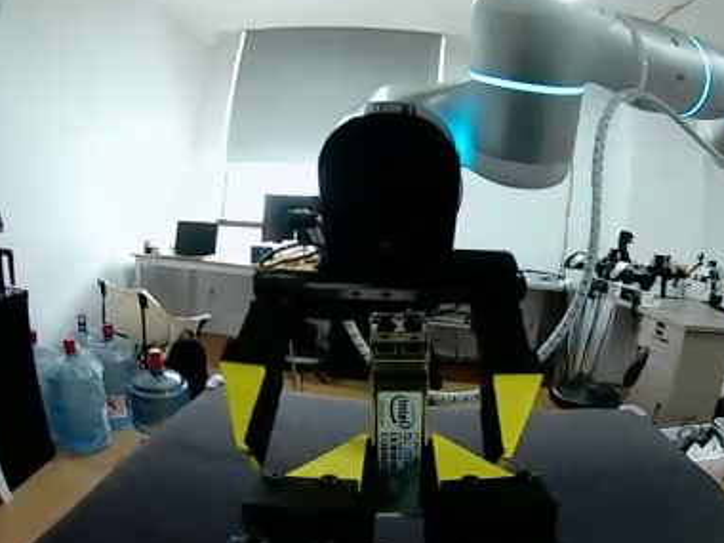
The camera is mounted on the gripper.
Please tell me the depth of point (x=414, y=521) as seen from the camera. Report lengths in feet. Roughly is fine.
1 ft
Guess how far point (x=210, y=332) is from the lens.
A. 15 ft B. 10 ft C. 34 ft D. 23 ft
B
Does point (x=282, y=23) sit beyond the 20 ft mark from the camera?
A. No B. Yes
A
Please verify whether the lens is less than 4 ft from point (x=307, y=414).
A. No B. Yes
B
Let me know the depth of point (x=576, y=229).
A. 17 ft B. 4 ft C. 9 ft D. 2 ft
C
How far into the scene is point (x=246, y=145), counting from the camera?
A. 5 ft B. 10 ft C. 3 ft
B
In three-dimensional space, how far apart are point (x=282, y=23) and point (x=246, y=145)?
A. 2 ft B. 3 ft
B
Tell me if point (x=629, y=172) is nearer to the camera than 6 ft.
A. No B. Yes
A
